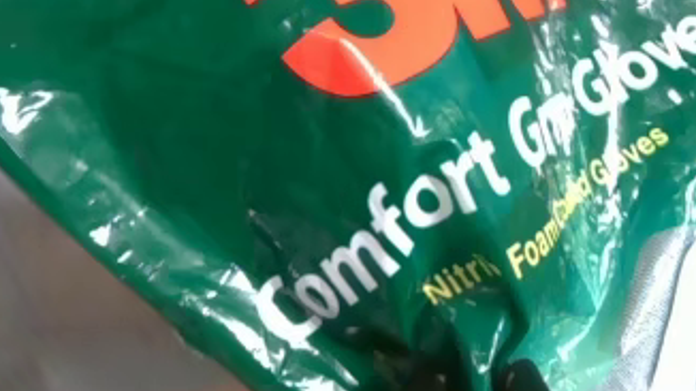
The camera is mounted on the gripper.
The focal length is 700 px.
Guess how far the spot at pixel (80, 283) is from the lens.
16.4 inches
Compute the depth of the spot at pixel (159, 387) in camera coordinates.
17.3 inches
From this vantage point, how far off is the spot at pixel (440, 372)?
3.6 inches
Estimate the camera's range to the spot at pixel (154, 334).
17.2 inches
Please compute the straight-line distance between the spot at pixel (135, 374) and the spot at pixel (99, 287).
2.2 inches
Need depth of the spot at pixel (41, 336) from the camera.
16.1 inches
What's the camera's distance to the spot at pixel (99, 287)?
16.6 inches
